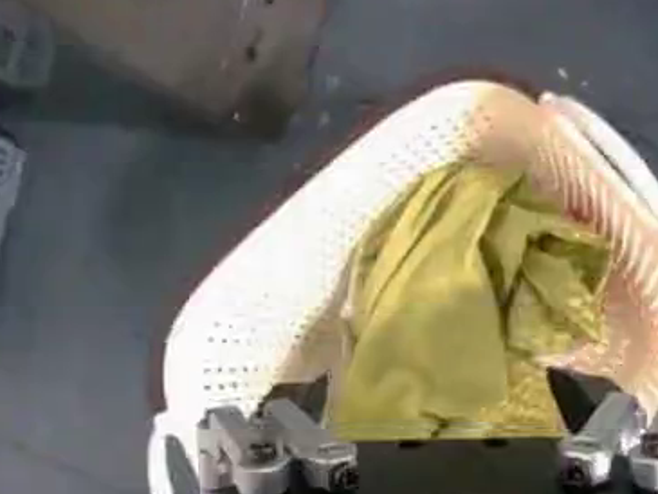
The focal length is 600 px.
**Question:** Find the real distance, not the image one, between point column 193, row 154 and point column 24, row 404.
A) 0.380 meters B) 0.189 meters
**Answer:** A

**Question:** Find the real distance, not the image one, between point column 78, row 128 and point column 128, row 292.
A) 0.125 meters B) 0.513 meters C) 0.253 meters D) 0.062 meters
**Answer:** C

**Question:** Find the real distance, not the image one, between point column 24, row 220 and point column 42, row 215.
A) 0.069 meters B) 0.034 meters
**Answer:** B

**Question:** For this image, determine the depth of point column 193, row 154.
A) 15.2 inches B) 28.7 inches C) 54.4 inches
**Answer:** B

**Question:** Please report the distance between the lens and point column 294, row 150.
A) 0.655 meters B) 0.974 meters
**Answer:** A

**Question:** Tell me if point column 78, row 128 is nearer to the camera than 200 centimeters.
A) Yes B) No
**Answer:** A

